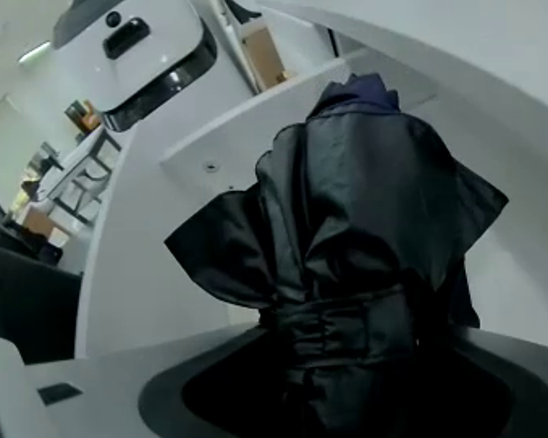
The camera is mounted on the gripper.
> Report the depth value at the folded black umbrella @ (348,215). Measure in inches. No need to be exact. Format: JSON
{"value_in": 3}
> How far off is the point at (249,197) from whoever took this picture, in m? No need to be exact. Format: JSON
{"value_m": 0.11}
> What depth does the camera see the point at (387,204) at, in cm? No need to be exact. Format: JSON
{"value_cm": 9}
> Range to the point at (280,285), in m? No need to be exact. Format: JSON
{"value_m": 0.10}
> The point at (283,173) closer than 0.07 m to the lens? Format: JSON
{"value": false}
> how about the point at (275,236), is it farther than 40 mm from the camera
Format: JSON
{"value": true}
